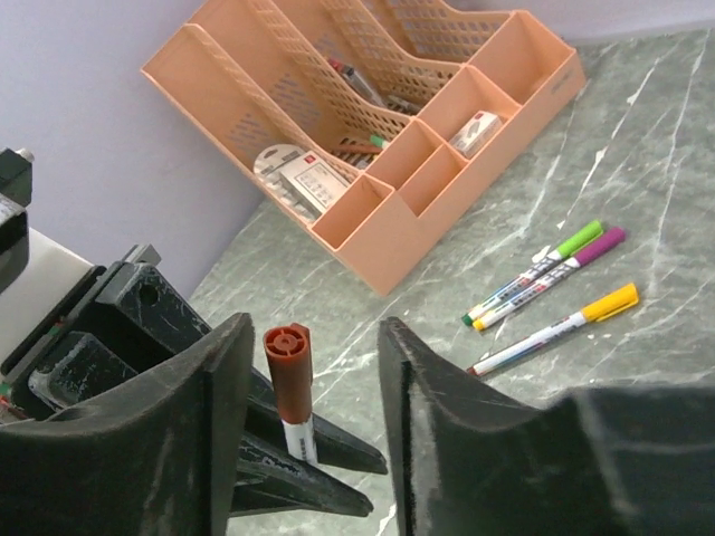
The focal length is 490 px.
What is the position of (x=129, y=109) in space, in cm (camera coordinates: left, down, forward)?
(32.5, -22.4, 66.9)

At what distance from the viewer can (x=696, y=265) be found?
0.361 meters

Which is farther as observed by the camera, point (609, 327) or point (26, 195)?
point (609, 327)

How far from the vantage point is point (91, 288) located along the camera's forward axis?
168 mm

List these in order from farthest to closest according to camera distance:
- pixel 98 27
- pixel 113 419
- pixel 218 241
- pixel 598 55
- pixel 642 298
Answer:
pixel 218 241 → pixel 98 27 → pixel 598 55 → pixel 642 298 → pixel 113 419

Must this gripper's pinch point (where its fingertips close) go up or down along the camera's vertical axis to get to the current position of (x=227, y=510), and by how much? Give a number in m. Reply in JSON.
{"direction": "down", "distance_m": 0.042}

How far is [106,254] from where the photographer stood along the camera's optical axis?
69.3 centimetres

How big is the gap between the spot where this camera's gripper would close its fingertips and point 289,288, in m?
0.482

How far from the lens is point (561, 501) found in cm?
4.1

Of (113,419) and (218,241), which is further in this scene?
(218,241)

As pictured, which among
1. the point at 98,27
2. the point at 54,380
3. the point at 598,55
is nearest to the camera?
the point at 54,380

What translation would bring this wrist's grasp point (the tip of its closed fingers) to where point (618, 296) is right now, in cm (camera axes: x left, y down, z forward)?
(-20.7, 0.3, 22.0)

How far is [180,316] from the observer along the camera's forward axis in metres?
0.178

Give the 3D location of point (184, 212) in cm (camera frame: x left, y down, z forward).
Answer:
(27.2, -8.7, 75.1)

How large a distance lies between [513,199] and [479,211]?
3.5 cm

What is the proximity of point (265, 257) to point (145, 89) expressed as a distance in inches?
11.61

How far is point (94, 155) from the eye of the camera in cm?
65.5

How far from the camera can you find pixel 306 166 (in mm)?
626

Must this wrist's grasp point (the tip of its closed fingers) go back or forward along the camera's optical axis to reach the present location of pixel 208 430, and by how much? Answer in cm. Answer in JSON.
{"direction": "back", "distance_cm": 4.8}

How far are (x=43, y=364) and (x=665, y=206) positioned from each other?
17.25 inches

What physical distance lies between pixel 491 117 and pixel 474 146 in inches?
1.43

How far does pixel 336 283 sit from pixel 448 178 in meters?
0.177

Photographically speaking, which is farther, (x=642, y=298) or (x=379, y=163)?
(x=379, y=163)

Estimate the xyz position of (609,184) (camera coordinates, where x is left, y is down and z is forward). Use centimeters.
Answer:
(-22.5, -7.5, 44.3)

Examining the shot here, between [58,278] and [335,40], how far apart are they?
2.014ft

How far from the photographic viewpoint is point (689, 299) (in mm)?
350

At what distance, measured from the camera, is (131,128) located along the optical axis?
67.7cm
